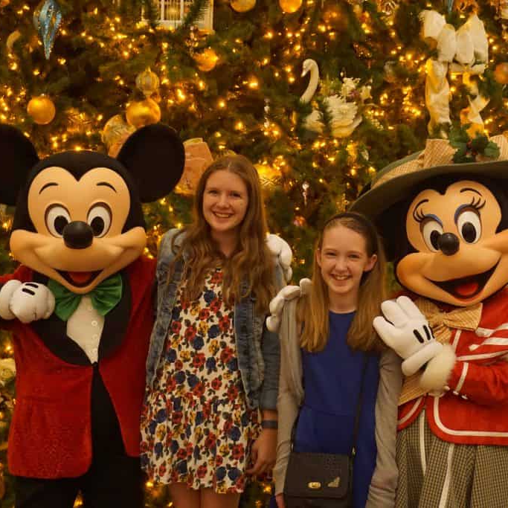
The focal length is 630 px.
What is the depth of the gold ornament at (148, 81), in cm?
283.0
